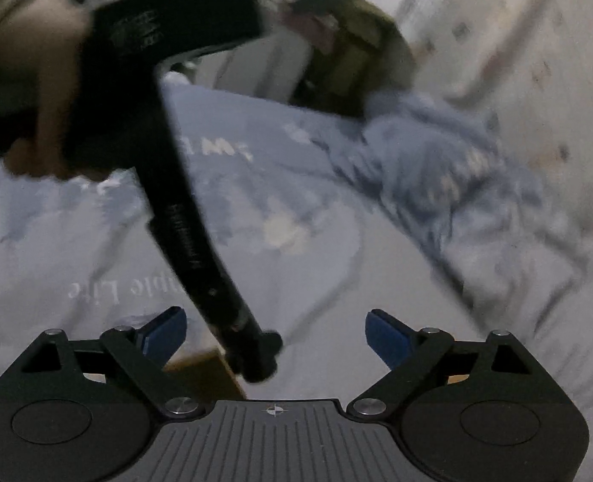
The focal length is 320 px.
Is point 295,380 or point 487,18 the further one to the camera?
point 487,18

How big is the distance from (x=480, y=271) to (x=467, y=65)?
3.134 feet

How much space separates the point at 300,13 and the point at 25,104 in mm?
1102

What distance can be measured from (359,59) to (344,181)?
860 mm

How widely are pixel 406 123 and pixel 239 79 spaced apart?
26.25 inches

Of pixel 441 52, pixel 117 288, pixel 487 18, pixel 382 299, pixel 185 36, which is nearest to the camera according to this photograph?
pixel 185 36

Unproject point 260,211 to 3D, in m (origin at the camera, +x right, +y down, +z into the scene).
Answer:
(-0.054, -0.044, 0.485)

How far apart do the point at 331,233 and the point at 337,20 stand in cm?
101.5

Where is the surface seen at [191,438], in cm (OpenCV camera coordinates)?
(-1.8, 3.5, 4.7)

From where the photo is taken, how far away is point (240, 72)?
42.15 inches

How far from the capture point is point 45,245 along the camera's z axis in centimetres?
27.2

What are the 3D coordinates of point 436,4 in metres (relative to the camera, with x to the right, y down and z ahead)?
(0.659, -1.066, 1.060)

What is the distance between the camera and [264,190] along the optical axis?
0.533 m

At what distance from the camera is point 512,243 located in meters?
0.570

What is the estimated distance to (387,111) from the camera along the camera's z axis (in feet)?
3.320

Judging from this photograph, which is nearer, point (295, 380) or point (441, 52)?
point (295, 380)

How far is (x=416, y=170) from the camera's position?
65.5cm

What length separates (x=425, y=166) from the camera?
0.654 m

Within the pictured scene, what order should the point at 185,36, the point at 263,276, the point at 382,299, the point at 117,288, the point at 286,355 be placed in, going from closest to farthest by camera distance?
1. the point at 185,36
2. the point at 117,288
3. the point at 286,355
4. the point at 263,276
5. the point at 382,299

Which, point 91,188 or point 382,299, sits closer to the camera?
point 91,188

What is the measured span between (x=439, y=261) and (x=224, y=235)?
427mm

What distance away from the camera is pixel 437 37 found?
43.43 inches

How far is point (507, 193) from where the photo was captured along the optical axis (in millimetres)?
669
